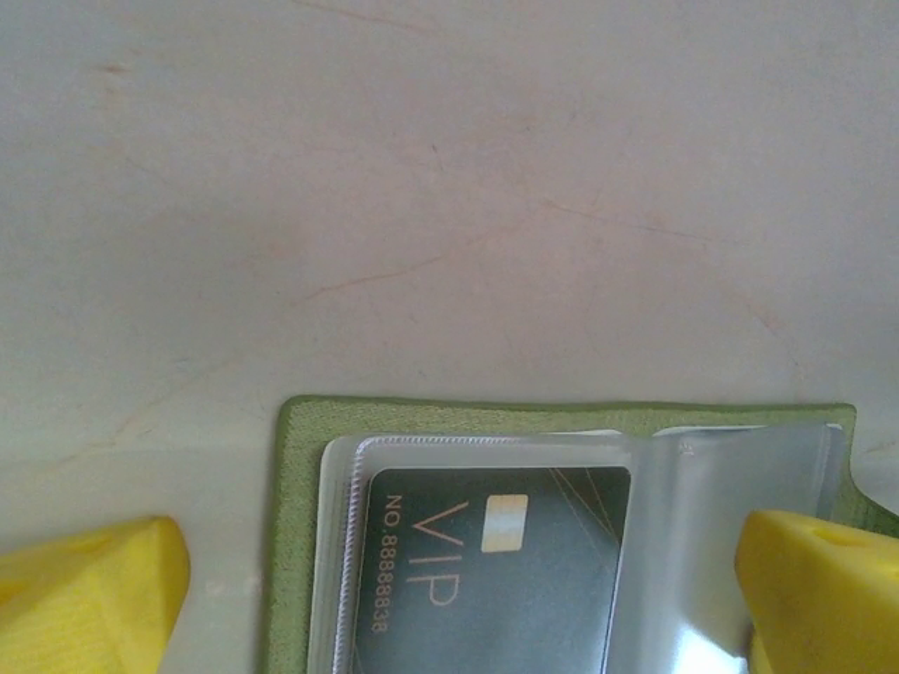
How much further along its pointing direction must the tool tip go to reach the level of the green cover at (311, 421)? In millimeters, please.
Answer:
13
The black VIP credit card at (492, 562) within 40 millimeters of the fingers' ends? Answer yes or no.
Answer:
yes
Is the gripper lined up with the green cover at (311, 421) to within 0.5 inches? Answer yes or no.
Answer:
no
